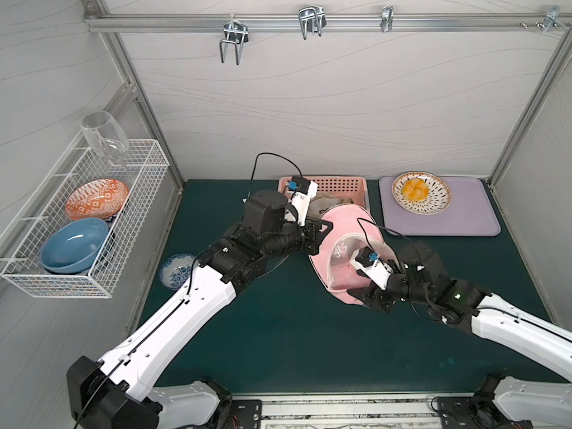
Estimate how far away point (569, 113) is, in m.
0.91
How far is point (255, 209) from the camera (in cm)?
52.6
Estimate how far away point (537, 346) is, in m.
0.48
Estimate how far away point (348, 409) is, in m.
0.77
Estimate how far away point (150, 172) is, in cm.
74.2
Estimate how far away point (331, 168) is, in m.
1.22
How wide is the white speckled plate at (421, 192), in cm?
20.1
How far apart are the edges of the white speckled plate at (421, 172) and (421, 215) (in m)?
0.17
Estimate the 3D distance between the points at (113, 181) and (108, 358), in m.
0.43
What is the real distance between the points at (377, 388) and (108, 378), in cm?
59.7
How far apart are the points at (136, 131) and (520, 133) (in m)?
1.21
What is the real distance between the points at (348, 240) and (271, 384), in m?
0.40
